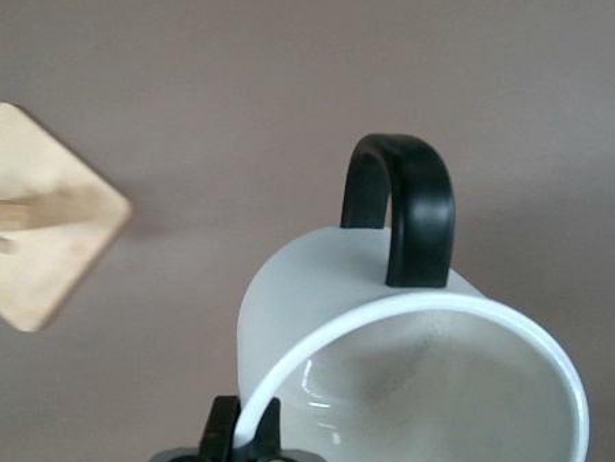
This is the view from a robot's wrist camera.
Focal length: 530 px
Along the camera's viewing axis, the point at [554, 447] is 6.1 inches out.
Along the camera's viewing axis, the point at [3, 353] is 19.5 inches out.
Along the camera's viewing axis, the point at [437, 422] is 8.0 inches out.
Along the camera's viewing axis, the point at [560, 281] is 19.5 inches out.
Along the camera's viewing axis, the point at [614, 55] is 19.4 inches out.
